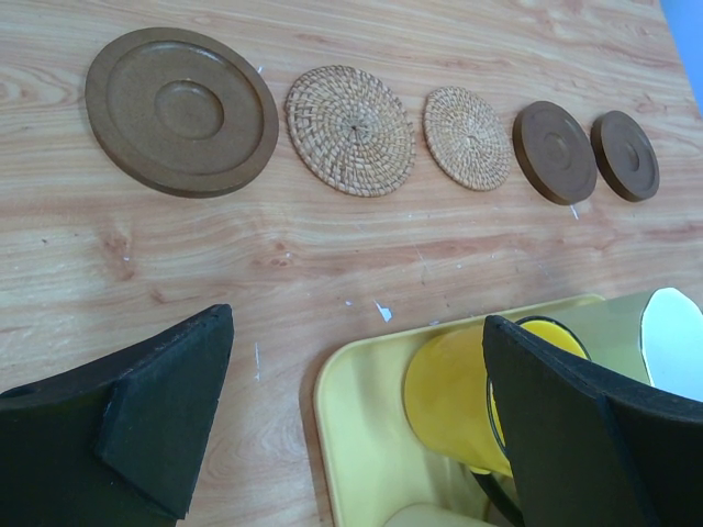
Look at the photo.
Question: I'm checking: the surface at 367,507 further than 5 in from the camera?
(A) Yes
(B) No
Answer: A

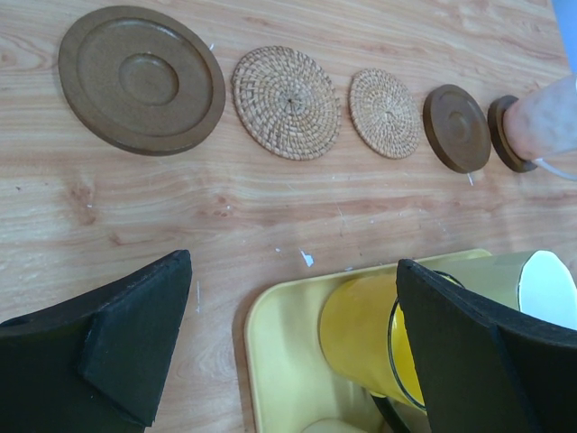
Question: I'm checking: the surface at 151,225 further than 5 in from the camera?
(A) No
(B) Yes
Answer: B

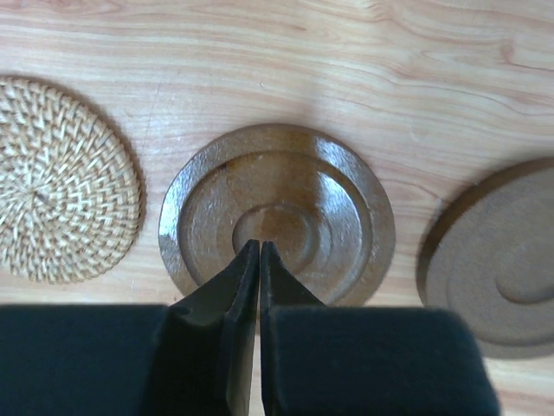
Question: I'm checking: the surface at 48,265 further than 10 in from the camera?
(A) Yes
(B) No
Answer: B

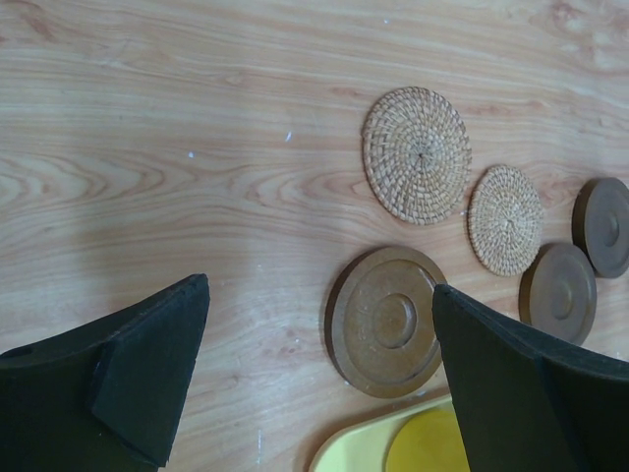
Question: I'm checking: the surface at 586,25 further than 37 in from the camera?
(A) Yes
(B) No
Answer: B

